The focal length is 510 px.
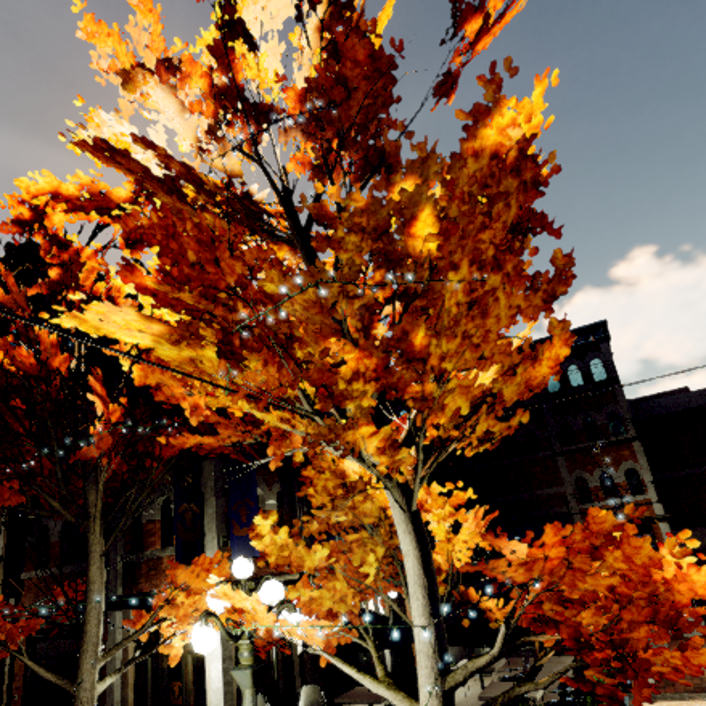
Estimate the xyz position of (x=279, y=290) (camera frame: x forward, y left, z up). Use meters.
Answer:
(3.65, 0.53, 0.44)

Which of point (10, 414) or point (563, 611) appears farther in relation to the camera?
point (10, 414)

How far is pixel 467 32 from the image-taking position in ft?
15.4

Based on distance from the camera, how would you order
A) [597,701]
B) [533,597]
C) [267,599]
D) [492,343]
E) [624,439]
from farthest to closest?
1. [624,439]
2. [597,701]
3. [267,599]
4. [492,343]
5. [533,597]

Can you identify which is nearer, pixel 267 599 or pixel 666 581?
pixel 666 581

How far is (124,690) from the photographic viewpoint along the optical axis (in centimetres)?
1032

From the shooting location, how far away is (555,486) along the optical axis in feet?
75.3

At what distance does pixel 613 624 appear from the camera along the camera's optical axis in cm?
354

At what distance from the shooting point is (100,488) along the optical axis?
7403 millimetres

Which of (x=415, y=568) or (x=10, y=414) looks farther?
(x=10, y=414)

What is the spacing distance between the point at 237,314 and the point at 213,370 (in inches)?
51.3

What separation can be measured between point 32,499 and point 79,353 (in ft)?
24.7

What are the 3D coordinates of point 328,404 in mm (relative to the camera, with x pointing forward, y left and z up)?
(3887, 189, -396)

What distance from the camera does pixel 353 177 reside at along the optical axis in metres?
4.96

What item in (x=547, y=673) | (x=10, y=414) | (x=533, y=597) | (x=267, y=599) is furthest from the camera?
(x=547, y=673)

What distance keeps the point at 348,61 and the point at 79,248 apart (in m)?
6.30

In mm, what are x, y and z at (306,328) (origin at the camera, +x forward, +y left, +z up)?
(3857, 356, 174)

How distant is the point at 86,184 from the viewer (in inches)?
190

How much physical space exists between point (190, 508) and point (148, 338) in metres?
6.39

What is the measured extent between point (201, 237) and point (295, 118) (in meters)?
2.11

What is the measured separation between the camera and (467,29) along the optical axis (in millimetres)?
4676

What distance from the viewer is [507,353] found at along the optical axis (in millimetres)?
4439

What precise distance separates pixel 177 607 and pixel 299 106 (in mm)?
7290
